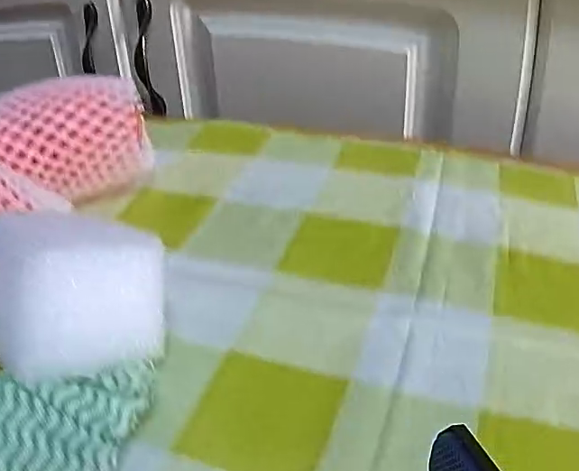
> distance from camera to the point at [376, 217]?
Approx. 12.7 inches
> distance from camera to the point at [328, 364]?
Approx. 9.2 inches
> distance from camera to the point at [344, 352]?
Approx. 9.5 inches
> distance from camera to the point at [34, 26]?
Approx. 21.8 inches
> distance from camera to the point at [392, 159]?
Approx. 15.0 inches
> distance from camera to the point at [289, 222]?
Approx. 12.7 inches
